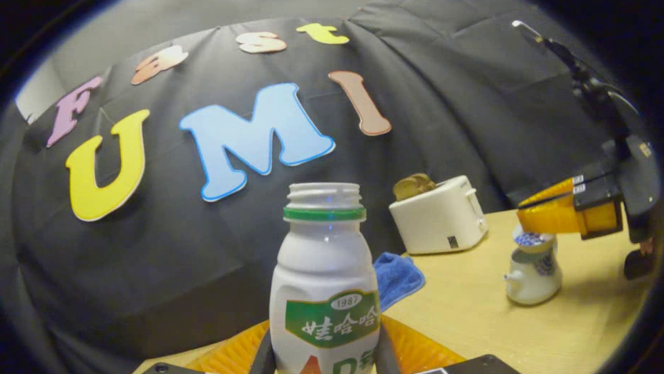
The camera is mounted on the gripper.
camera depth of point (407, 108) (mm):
821
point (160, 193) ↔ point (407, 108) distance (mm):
888
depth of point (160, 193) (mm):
470
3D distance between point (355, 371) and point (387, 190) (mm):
622
